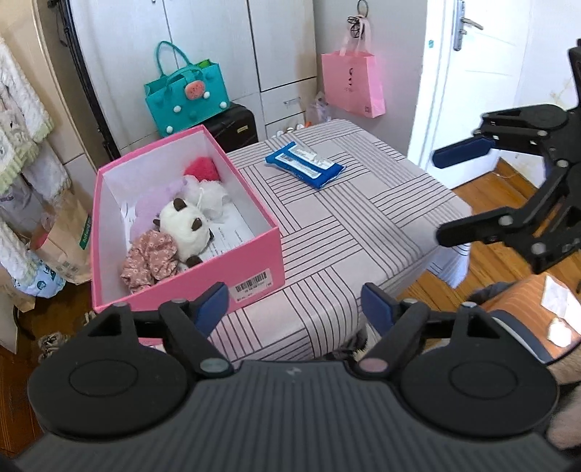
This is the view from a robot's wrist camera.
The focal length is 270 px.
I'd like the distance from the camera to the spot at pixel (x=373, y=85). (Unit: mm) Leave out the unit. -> 922
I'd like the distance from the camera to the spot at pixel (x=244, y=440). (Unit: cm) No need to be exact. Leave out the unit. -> 3
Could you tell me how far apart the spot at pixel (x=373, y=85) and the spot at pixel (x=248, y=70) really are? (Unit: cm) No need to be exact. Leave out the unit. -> 56
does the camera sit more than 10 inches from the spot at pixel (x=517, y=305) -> yes
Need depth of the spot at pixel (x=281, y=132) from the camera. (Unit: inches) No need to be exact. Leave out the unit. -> 55
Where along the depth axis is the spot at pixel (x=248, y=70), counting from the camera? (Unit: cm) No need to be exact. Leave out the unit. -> 107
